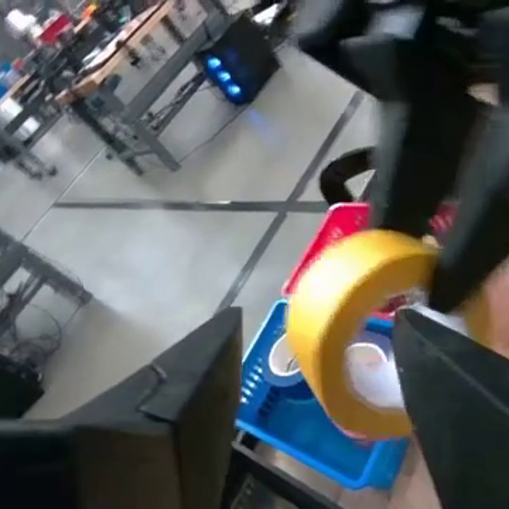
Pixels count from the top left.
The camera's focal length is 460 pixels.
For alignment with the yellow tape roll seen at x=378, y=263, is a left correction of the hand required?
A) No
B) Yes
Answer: A
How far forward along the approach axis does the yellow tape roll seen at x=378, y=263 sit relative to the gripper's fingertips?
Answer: 0.017 m
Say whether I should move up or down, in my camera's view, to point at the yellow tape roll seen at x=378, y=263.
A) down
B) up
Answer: B
